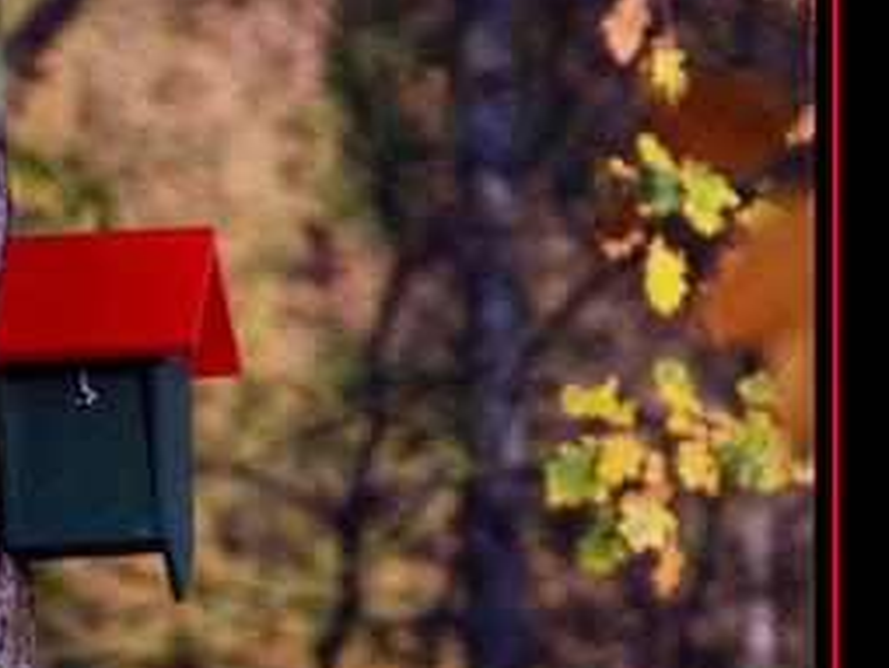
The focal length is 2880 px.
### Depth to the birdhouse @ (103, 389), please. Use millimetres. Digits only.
2311

